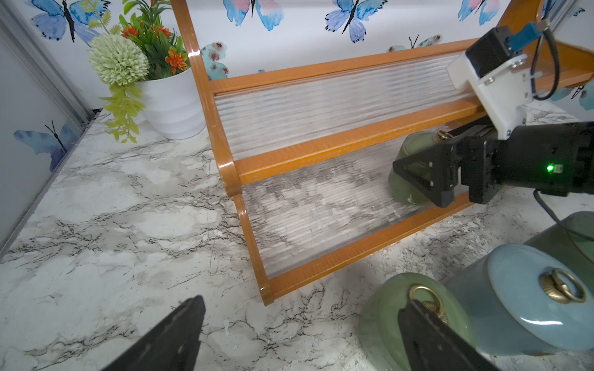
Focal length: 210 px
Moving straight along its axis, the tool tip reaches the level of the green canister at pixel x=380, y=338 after 3.6 centimeters.
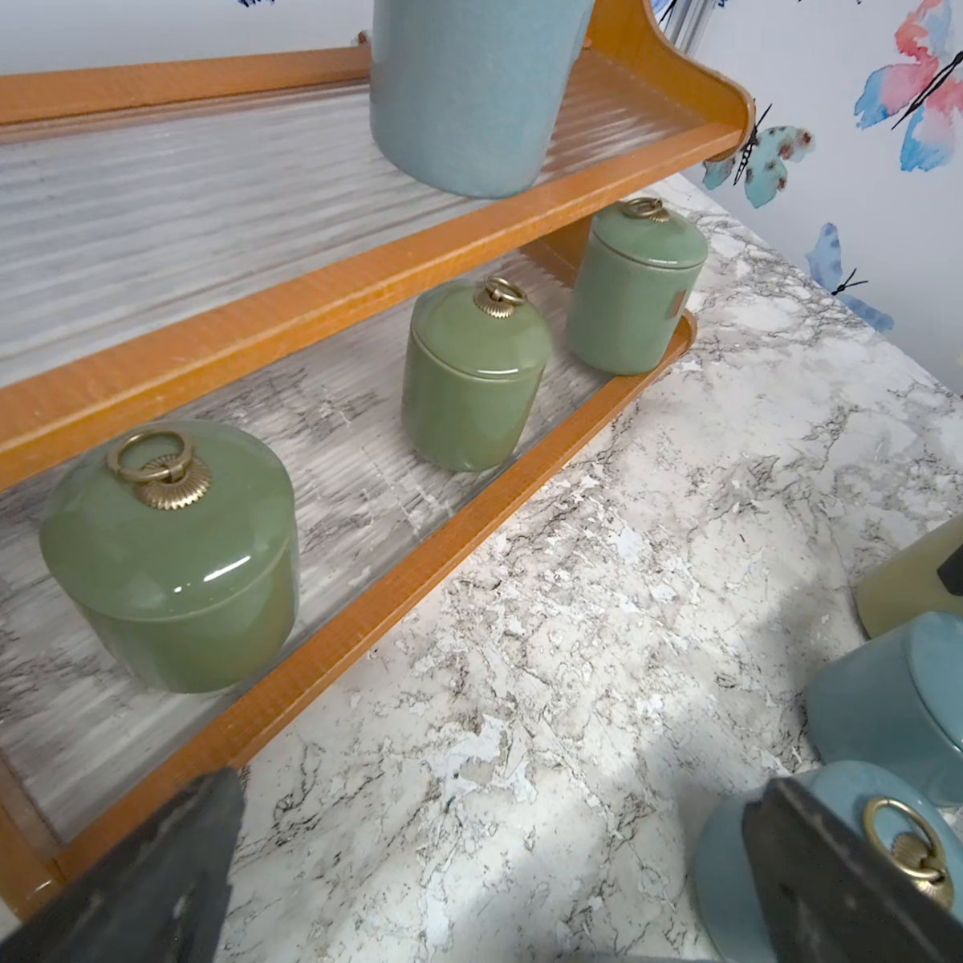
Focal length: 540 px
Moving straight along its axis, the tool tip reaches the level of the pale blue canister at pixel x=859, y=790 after 6.5 centimeters.
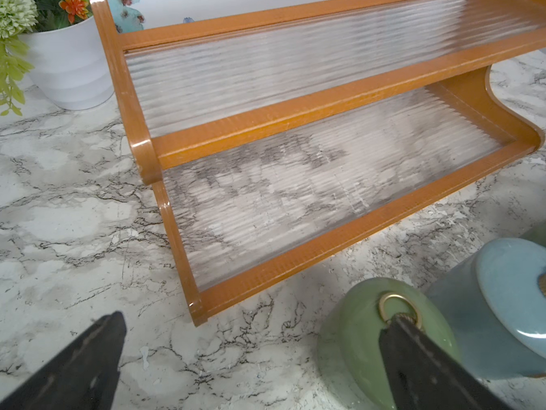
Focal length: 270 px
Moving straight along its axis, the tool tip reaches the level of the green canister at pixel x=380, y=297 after 6.2 centimeters.
